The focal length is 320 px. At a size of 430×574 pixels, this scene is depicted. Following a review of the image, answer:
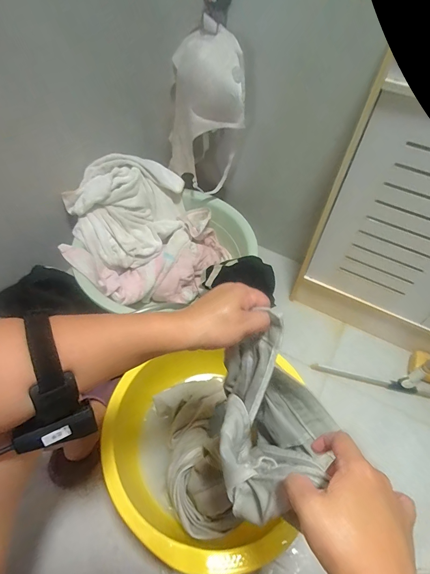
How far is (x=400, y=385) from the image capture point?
0.789m

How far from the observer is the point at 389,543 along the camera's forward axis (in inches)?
8.77

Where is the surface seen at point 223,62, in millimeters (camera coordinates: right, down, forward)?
(18, -475, 689)

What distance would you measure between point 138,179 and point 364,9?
1.966 ft

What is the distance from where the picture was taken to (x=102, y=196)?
833 mm

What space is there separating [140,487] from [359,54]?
0.930 metres

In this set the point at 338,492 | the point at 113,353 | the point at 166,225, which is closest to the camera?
the point at 338,492

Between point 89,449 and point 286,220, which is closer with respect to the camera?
point 89,449

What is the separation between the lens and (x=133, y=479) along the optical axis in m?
0.557

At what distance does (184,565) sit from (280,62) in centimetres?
96.8

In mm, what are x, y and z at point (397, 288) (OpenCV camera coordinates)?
(433, 2, 772)

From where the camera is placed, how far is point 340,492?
9.67 inches

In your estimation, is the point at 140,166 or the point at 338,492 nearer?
the point at 338,492

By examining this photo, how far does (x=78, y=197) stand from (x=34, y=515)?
0.715m

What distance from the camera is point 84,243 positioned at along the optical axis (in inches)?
33.10

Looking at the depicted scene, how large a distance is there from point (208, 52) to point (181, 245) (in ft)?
1.482

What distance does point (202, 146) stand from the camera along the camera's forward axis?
853 millimetres

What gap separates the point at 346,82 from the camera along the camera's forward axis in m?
0.705

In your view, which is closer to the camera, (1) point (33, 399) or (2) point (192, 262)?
(1) point (33, 399)

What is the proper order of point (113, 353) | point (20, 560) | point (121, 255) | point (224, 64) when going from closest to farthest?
point (113, 353) < point (20, 560) < point (224, 64) < point (121, 255)

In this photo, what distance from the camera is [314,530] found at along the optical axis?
0.231m

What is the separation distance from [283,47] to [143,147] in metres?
0.554

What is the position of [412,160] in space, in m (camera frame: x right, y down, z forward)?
(0.356, -0.227, 0.586)
